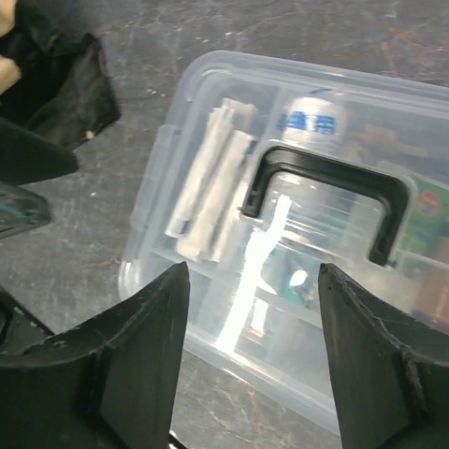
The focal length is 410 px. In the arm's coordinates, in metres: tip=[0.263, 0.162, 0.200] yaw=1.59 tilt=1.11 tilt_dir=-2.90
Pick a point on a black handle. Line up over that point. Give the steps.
Black handle: at (376, 186)
Going straight down, the gripper lands at: (302, 278)
Error right in the image ≈ 0.039 m
Error up in the image ≈ 0.041 m
Image right, in the arm's axes = (cos(yaw), sin(yaw)) = (cos(1.59), sin(1.59)) = (-0.019, 1.000)
Image up, in the arm's axes = (-sin(yaw), cos(yaw)) = (-1.000, -0.019)
Move = error right × image right + error up × image up = 0.039 × (-0.019, 1.000) + 0.041 × (-1.000, -0.019) = (-0.042, 0.038) m
Goal = tip + move = (0.263, 0.162) + (-0.042, 0.038) = (0.221, 0.200) m
Distance to move = √((-0.042)² + 0.038²) = 0.057 m
Lined up before the move (within 0.02 m)? 0.057 ≥ 0.02, so no
